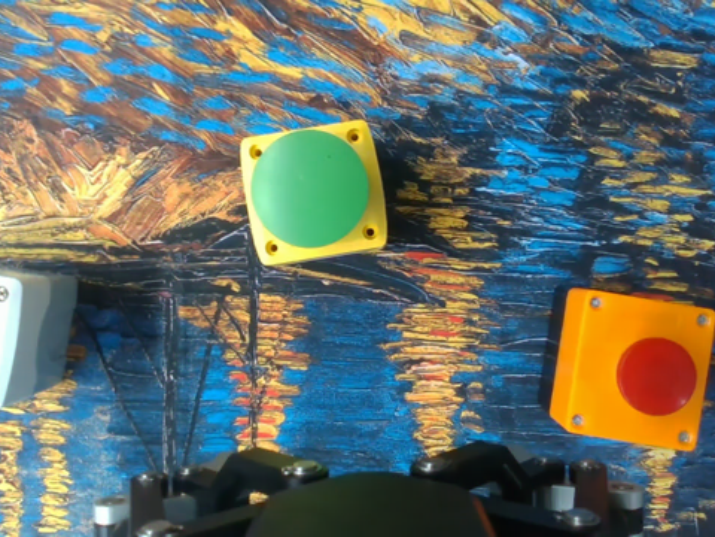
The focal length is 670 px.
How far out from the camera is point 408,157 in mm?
425

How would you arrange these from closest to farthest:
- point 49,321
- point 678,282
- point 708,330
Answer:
point 708,330
point 49,321
point 678,282

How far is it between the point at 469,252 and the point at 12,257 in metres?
0.29

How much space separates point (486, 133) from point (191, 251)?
201 millimetres

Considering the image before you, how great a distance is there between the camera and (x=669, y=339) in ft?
1.17

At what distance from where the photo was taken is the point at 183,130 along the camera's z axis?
42.6 centimetres

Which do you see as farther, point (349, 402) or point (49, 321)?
point (349, 402)

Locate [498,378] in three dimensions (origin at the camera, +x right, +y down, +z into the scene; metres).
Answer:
(0.089, 0.069, 0.424)

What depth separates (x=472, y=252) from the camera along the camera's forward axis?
42.4cm

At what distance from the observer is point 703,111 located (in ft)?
1.38

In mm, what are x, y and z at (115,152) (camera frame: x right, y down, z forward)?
(-151, -72, 428)

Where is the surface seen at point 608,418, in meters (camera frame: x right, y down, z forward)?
(0.135, 0.080, 0.359)

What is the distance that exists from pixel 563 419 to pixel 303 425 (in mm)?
160

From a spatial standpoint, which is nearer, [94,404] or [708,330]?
[708,330]

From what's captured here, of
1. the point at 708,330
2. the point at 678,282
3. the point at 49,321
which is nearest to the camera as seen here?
the point at 708,330

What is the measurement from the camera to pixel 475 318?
0.42 metres

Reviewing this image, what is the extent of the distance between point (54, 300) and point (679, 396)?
1.129ft

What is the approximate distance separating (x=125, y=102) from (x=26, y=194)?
0.08 metres

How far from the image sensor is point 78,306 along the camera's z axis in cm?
42.9

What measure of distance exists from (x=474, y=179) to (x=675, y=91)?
139 mm

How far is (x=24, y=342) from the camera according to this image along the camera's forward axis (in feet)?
1.20

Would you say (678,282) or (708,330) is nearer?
(708,330)

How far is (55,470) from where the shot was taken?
42.9 centimetres
